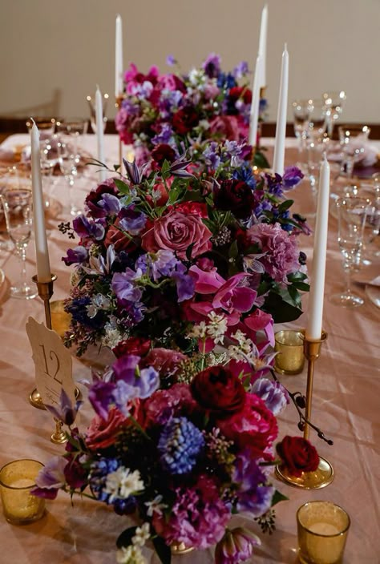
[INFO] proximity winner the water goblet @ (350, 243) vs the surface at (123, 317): surface at (123, 317)
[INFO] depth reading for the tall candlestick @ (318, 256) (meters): 1.22
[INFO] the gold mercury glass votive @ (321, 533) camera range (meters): 1.16
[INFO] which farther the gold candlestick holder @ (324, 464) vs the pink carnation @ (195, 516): gold candlestick holder
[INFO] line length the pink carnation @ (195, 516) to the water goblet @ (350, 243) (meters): 0.82
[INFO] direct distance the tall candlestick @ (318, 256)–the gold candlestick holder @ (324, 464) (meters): 0.29
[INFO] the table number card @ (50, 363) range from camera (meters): 1.31
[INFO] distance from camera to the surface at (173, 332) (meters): 1.41
